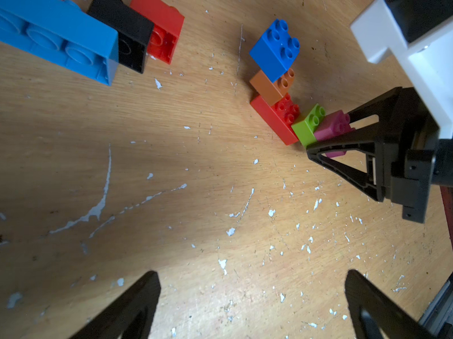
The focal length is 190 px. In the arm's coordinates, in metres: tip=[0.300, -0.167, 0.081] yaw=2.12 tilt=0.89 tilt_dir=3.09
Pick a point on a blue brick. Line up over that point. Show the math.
Blue brick: at (46, 27)
Going straight down, the gripper lands at: (196, 255)
Gap right in the picture ≈ -0.099 m
Gap up in the picture ≈ 0.118 m
Picture right, in the arm's axes = (cos(yaw), sin(yaw)) = (cos(2.12), sin(2.12)) = (-0.522, 0.853)
Picture up, in the arm's axes = (-sin(yaw), cos(yaw)) = (-0.853, -0.522)
Move = gap right × picture right + gap up × picture up = -0.099 × (-0.522, 0.853) + 0.118 × (-0.853, -0.522) = (-0.049, -0.146) m
New position = tip + move = (0.300, -0.167) + (-0.049, -0.146) = (0.251, -0.313) m
Distance to move = √((-0.049)² + (-0.146)²) = 0.154 m
Lined up before moving (within 0.02 m)? 0.154 ≥ 0.02, so no
